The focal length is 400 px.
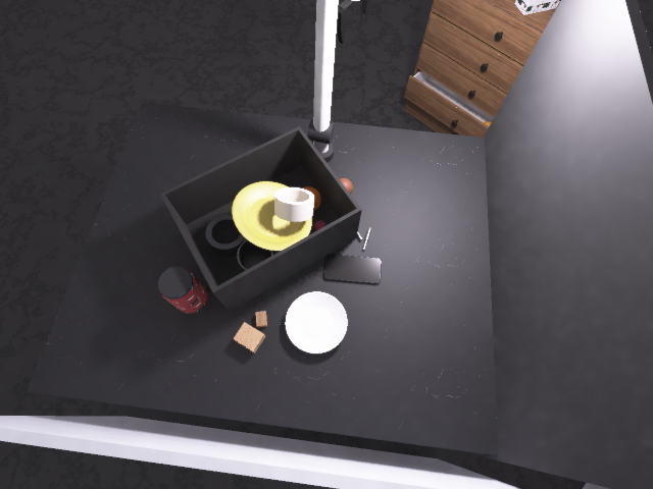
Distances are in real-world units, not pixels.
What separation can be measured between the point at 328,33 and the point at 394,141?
0.462 m

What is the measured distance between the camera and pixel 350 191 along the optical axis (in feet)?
3.762

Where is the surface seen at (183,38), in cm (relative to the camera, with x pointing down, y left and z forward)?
(-118.7, 82.4, 229.0)

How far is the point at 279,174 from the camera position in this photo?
1.193 meters

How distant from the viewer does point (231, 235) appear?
1.126 metres

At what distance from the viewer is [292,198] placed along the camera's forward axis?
104.5 cm

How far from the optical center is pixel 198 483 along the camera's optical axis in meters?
1.409

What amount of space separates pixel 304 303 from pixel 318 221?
231 mm

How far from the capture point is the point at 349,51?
2.261m

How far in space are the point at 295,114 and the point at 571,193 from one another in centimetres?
158.3

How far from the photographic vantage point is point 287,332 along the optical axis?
0.997m

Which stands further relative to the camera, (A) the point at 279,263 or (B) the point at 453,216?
(B) the point at 453,216

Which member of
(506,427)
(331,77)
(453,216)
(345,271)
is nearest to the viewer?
(506,427)

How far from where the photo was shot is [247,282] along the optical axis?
94.9 centimetres

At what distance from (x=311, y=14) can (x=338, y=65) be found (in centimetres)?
43.9

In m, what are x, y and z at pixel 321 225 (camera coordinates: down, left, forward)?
(-0.052, 0.013, 1.106)

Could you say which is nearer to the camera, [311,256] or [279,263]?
[279,263]
